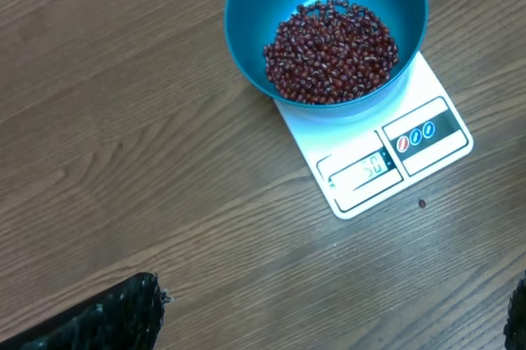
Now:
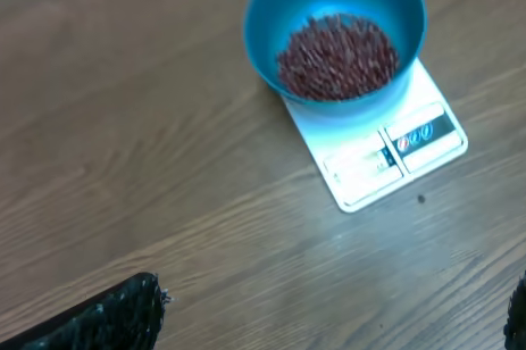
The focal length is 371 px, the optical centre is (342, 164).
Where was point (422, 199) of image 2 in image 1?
[422, 204]
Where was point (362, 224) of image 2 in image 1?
[359, 231]
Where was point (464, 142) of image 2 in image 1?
[469, 141]
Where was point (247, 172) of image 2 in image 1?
[235, 175]
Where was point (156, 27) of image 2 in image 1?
[134, 17]
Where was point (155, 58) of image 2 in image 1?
[134, 51]
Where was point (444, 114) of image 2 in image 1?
[448, 110]
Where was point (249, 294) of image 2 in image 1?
[240, 306]
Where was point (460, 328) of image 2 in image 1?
[464, 342]
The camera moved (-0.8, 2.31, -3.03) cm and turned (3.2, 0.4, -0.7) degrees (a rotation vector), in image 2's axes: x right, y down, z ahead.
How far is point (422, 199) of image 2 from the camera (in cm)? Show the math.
Match in image 1: (422, 204)
Lens distortion: small
Without the rotation = (422, 204) rotated by (-3.2, -0.4, 0.7) degrees = (419, 226)
Disparity in y = 226 - 199 = 27 px
Pixels from centre = 226 - 164 = 62 px
Depth = (focal length · move down - pixels from centre · move ahead) / disparity = (371 · 2.31 - 62 · (-3.03)) / 27 = (857.01 - (-187.86)) / 27 = 1044.87 / 27 = 38.7 cm
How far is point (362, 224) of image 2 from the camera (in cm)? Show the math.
Match in image 1: (359, 231)
Lens distortion: small
Without the rotation = (359, 231) rotated by (-3.2, -0.4, 0.7) degrees = (356, 253)
Disparity in y = 253 - 224 = 29 px
Pixels from centre = 253 - 164 = 89 px
Depth = (focal length · move down - pixels from centre · move ahead) / disparity = (371 · 2.31 - 89 · (-3.03)) / 29 = (857.01 - (-269.67)) / 29 = 1126.68 / 29 = 38.9 cm
